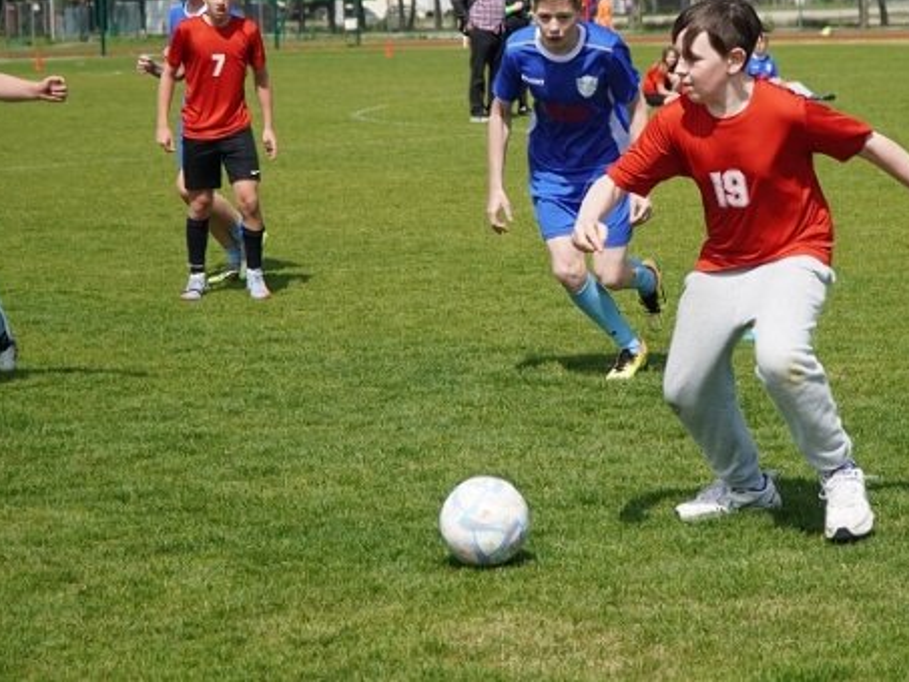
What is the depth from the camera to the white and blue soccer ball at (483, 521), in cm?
600.8
